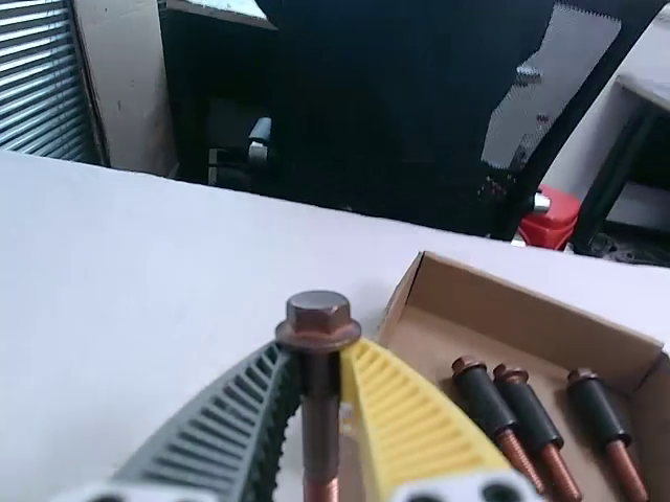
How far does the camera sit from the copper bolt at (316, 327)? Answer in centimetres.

11.2

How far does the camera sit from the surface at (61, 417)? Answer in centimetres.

22.3

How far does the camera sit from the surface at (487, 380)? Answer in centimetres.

27.4

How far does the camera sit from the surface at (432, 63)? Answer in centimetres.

56.9

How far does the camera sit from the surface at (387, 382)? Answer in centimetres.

10.3

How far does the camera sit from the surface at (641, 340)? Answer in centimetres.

28.8

